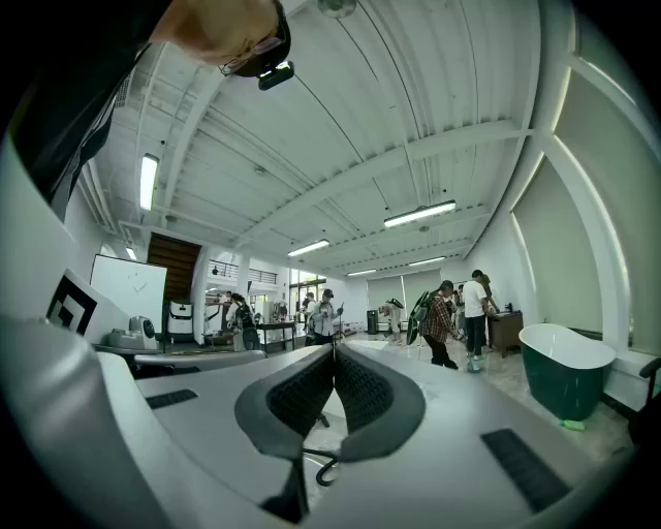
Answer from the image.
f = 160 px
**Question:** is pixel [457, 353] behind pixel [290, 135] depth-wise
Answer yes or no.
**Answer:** yes

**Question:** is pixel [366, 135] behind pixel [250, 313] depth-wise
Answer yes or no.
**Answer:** no

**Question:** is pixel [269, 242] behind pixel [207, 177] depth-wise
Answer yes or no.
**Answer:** yes

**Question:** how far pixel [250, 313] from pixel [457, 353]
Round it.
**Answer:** Straight line: 14 ft.

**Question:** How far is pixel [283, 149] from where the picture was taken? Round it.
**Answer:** Roughly 5 ft.

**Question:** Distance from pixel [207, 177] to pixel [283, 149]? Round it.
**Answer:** 4 ft

